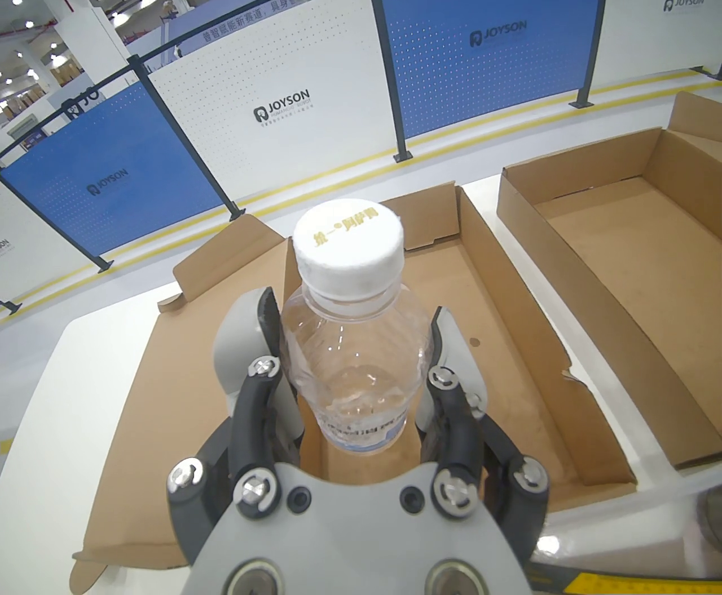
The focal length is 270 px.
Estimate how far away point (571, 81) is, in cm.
182.7
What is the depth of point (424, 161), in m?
1.978
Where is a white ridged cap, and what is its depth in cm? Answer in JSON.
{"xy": [347, 242], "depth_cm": 8.3}
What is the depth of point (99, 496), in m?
0.272
